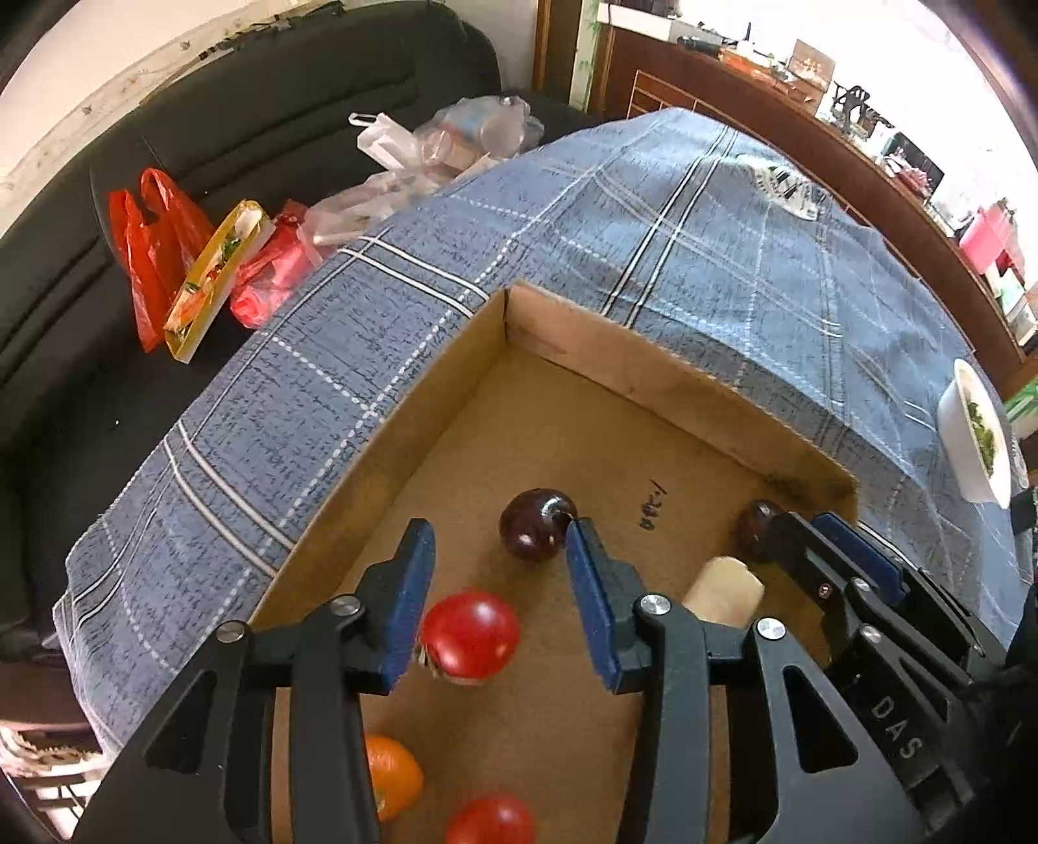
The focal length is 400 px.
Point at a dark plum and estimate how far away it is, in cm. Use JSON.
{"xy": [537, 524], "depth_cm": 13.6}
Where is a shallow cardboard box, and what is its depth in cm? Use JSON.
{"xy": [649, 371], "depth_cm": 17.0}
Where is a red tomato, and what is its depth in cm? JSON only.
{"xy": [469, 635], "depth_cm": 11.6}
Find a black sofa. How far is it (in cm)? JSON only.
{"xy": [273, 130], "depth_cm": 57.7}
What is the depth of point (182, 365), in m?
0.557
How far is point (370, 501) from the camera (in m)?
0.143
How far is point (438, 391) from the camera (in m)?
0.157
